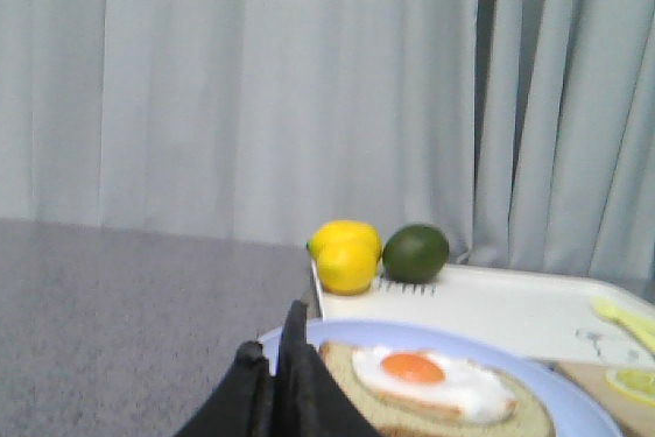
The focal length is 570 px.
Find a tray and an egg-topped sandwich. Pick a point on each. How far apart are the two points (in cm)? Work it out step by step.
Tray: at (534, 315), depth ≈ 60.6 cm
Egg-topped sandwich: at (457, 414), depth ≈ 32.4 cm
Difference across the image ≈ 16.8 cm
Depth difference = 60.6 − 32.4 = 28.2 cm
Distance = √(difference across the image² + depth difference²) = √(16.8² + 28.2²) = 32.8 cm
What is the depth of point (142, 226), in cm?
79.5
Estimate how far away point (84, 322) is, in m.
0.478
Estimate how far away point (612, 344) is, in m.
0.545
